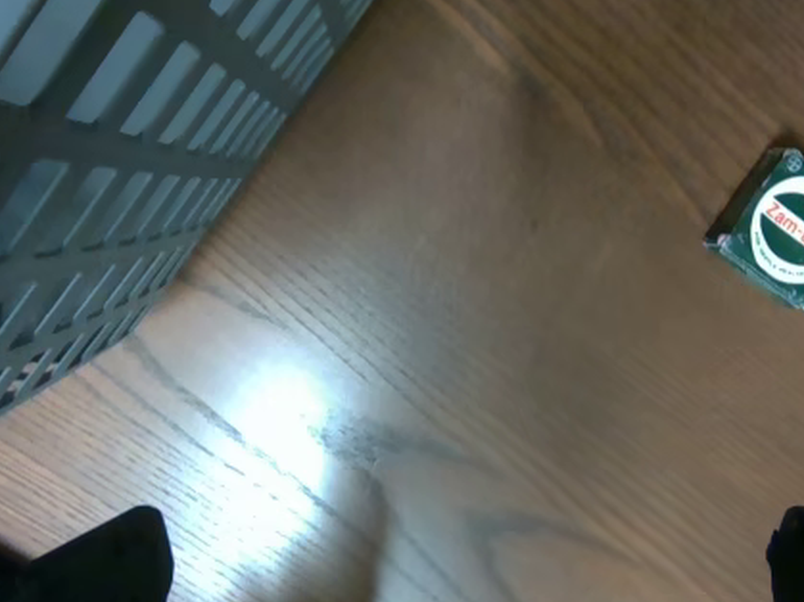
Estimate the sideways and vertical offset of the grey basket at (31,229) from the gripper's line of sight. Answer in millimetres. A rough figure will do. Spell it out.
left: one hundred four millimetres, up: twenty-eight millimetres
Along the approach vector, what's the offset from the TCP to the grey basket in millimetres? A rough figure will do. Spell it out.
seventy-three millimetres
